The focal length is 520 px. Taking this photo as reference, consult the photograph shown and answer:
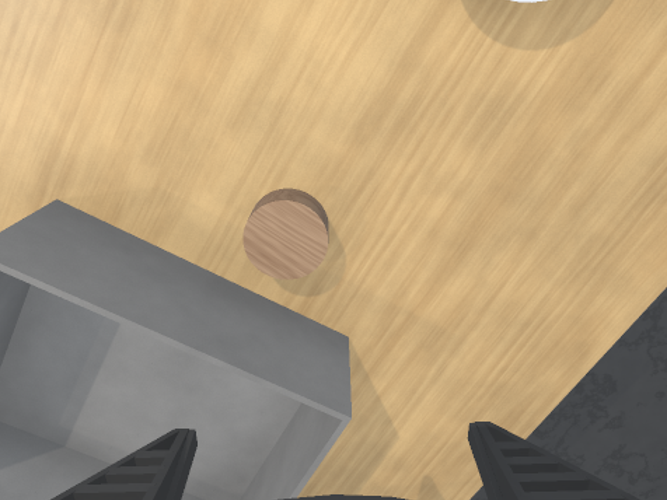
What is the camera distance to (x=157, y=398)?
1.180ft

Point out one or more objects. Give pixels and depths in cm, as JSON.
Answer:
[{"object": "cylinder", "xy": [286, 234], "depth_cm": 29.1}, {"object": "bin", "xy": [135, 384], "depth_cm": 35.5}]

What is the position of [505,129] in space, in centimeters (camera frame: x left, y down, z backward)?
(-9.7, -6.8, -29.1)

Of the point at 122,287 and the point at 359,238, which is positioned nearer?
the point at 122,287

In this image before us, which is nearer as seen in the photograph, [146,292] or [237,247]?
[146,292]

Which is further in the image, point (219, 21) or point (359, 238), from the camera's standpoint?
point (359, 238)

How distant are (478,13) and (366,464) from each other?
1.017 feet

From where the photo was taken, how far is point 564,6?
0.267 meters

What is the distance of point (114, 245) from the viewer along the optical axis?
0.297m

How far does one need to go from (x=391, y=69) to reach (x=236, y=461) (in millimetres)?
291

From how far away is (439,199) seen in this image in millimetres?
307

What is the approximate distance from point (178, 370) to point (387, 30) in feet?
0.820

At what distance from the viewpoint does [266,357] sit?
0.279 metres

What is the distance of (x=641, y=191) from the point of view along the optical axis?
0.999ft

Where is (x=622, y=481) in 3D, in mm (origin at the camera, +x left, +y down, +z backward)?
(-807, 645, -1442)

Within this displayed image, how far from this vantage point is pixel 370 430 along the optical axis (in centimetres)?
37.4

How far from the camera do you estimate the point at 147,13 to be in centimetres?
27.0

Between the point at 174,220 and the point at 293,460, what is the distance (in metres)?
0.162
